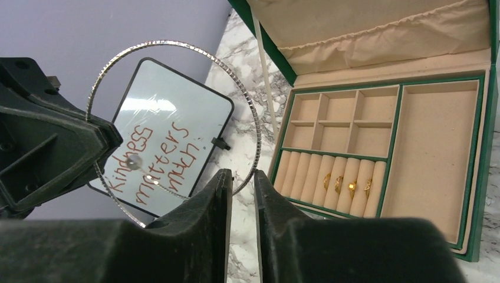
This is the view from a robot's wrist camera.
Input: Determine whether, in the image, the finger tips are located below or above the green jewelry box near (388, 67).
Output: below
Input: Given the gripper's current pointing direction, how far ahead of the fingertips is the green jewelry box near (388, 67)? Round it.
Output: roughly 17 centimeters
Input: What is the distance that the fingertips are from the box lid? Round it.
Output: roughly 23 centimeters
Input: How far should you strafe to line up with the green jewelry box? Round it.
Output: 16 centimeters to the right
